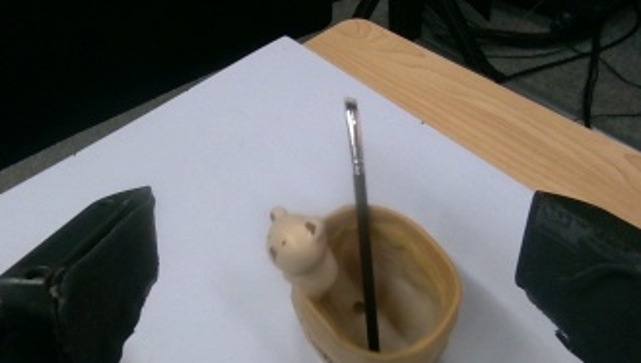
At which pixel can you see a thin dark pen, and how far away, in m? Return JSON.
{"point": [360, 220], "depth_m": 0.21}
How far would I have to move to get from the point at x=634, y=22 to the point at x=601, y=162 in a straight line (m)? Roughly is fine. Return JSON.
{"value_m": 1.37}
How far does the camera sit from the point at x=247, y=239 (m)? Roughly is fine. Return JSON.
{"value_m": 0.30}
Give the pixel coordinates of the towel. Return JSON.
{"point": null}
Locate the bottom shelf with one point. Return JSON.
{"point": null}
